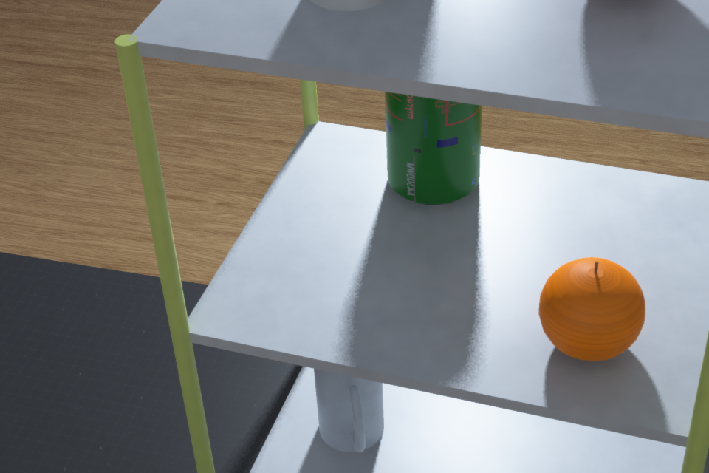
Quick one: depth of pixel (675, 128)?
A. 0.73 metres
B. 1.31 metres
A
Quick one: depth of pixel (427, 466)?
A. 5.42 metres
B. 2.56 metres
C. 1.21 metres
C
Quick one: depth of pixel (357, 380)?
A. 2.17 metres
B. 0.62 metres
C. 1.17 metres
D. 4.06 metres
C
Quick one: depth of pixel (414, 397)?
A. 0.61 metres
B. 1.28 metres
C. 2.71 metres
B
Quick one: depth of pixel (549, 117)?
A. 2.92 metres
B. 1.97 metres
A
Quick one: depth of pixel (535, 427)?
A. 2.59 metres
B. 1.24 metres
B
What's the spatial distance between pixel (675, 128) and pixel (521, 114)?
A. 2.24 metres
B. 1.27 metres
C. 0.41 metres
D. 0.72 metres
A
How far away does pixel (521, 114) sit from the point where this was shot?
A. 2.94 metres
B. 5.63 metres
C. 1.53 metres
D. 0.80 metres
A
